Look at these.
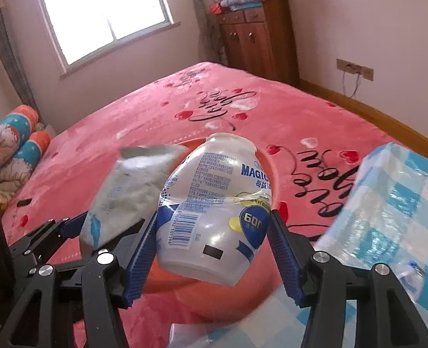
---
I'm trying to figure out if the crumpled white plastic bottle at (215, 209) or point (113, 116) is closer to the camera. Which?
The crumpled white plastic bottle at (215, 209)
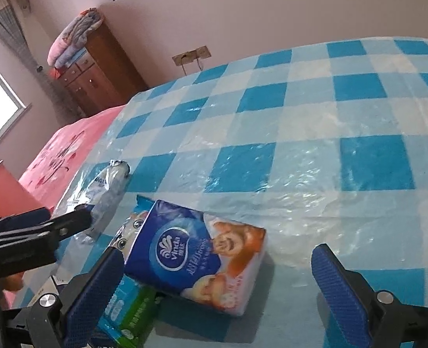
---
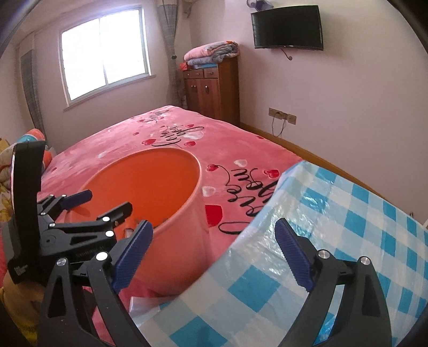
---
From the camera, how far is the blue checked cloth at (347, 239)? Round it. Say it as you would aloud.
Twenty-two centimetres
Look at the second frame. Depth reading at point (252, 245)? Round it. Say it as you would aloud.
Thirteen centimetres
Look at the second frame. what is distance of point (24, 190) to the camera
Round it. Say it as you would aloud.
Thirty-three centimetres
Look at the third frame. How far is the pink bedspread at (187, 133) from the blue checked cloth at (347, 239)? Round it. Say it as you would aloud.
Eighty-four centimetres
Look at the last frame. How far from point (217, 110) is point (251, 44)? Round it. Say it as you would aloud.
Ninety-one centimetres
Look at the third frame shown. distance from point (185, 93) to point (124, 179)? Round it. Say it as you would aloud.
Two hundred forty-four centimetres
